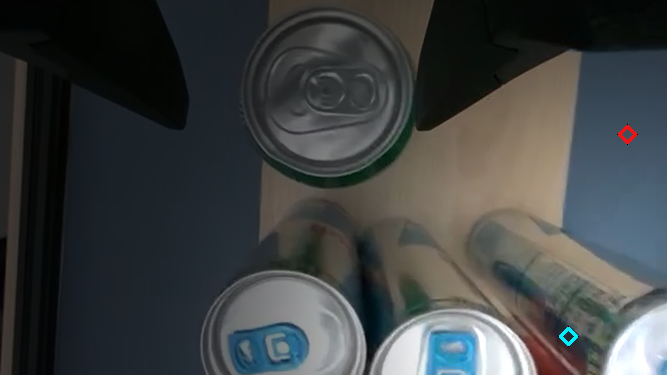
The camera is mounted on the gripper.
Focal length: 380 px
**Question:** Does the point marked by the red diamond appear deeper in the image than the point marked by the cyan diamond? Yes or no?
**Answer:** yes

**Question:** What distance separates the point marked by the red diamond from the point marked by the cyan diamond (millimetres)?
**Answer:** 216 millimetres

